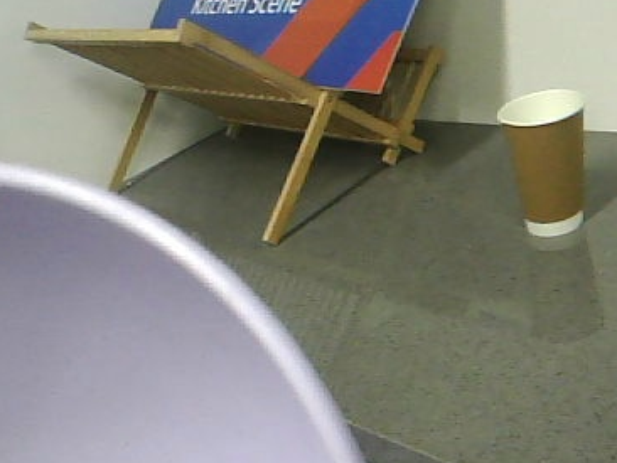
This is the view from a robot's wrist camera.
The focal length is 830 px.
If you crop this photo a little at a time from the bottom edge, which of the cup or the blue sign gets cut off first?
(A) the blue sign
(B) the cup
-> (B) the cup
To place a cup beside the cup on the side away from the blue sign, should it go right or left of the cup in the image?
(A) right
(B) left
-> (A) right
If the goal is to get the cup farther from the photo's vertical midline, should I tap its left or right side?
(A) right
(B) left
-> (B) left
Trimming the picture strip by strip from its bottom, does the cup survive longer than the blue sign?
(A) yes
(B) no
-> (B) no
